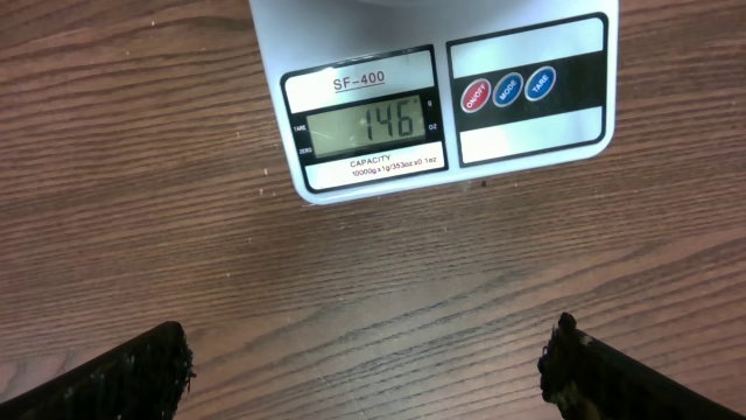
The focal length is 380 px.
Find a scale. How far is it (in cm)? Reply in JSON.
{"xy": [436, 92], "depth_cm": 16.8}
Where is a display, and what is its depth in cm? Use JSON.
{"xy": [379, 123], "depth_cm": 17.3}
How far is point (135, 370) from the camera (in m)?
0.076
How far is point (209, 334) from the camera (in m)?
0.217
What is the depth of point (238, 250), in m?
0.206
